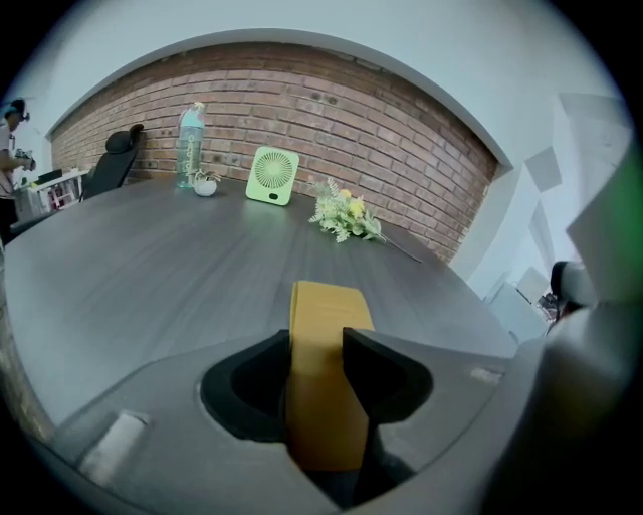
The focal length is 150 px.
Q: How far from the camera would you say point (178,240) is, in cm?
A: 17.2
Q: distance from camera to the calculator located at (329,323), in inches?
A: 4.8
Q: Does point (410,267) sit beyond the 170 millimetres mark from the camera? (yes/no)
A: yes
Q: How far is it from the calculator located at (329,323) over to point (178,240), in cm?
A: 23.3
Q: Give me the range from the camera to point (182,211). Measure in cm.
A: 24.2
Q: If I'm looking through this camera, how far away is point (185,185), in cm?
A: 36.5
